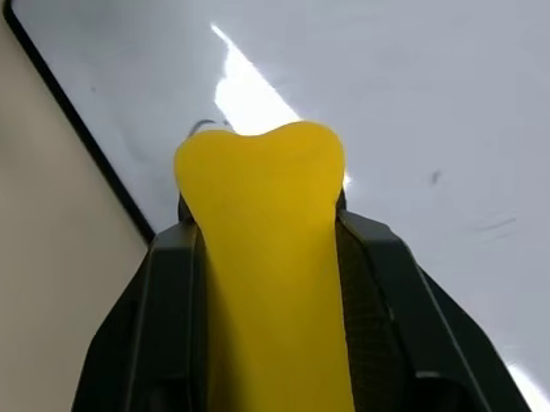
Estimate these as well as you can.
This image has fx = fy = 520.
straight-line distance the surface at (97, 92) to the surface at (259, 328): 12.2 centimetres
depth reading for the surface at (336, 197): 10.0 centimetres
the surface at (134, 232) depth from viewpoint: 15.8 centimetres
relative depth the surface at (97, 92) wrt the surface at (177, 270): 9.9 centimetres
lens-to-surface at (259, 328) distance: 8.7 centimetres
